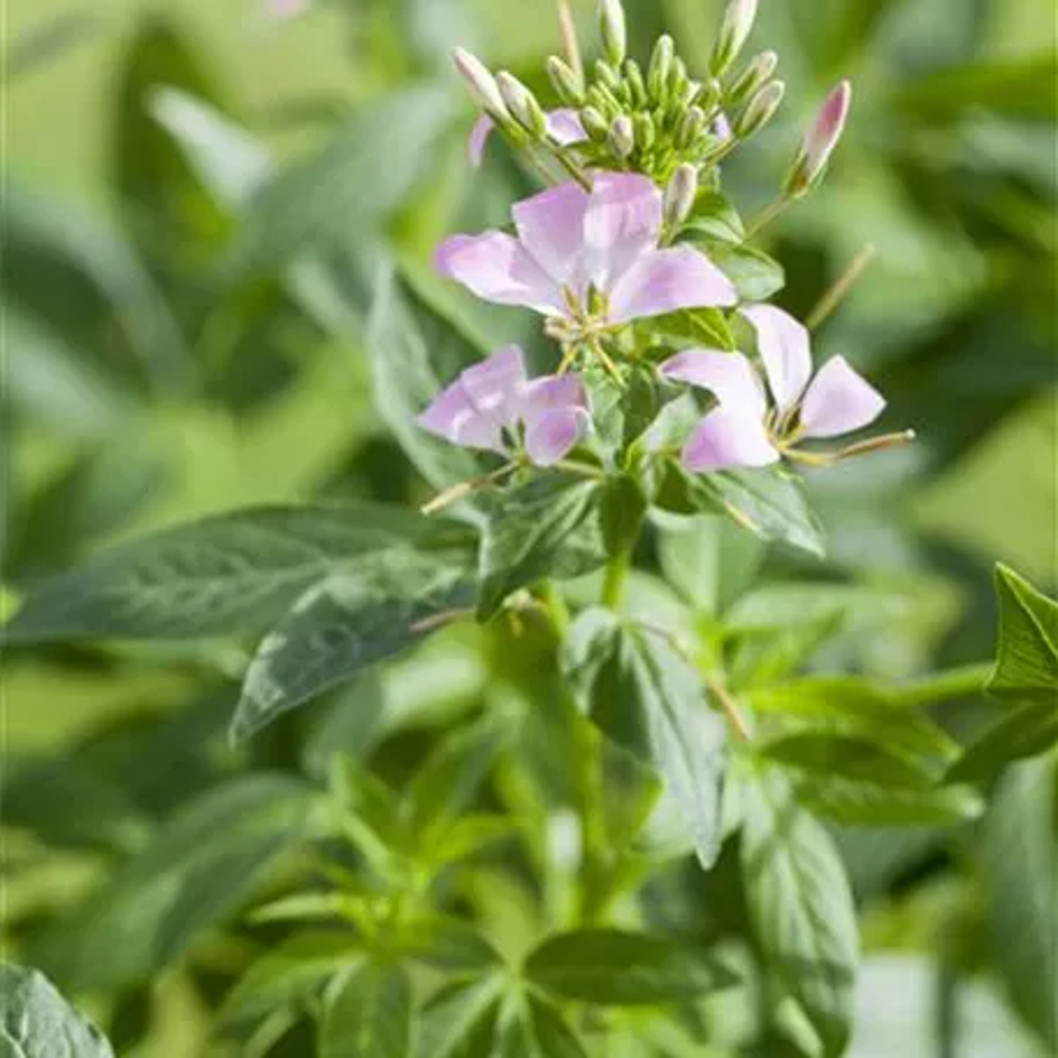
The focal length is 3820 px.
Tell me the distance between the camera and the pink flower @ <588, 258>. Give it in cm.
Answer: 48.5 cm.
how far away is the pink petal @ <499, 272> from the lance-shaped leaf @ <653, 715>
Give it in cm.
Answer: About 7.2 cm, straight-line.
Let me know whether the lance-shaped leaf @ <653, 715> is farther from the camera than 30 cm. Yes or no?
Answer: yes
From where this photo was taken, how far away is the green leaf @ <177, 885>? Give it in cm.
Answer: Depth: 59.7 cm.
